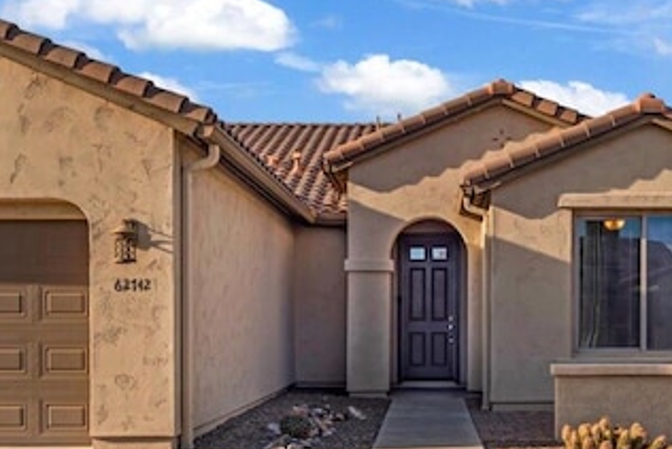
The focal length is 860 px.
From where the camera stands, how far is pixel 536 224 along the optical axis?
12.0 meters

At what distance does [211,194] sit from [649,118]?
6082 millimetres

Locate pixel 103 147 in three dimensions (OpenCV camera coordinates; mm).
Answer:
(-2379, -766, 9347)

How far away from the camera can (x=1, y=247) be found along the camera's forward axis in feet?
32.0

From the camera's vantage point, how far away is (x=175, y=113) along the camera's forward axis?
30.0ft

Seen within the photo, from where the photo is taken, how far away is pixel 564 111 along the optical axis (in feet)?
46.2

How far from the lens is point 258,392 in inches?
504

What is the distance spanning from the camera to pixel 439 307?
648 inches

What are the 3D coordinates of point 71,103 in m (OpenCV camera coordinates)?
(-2.69, -1.22, 9.39)

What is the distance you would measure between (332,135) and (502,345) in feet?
35.9

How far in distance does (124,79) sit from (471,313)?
751 centimetres

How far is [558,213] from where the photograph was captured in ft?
39.3

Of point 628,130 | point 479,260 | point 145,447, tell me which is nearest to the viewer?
point 145,447

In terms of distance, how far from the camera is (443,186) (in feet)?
46.8

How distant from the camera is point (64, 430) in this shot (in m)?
9.51

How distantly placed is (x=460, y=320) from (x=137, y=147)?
8.39 meters

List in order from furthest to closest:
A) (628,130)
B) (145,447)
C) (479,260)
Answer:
(479,260) > (628,130) > (145,447)

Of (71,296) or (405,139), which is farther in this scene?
(405,139)

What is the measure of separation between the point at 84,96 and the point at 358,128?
530 inches

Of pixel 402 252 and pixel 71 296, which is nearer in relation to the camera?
pixel 71 296

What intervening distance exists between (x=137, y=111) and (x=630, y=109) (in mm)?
6664

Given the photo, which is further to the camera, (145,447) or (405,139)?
(405,139)

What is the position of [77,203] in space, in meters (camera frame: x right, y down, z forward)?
(-2.66, -0.20, 9.36)
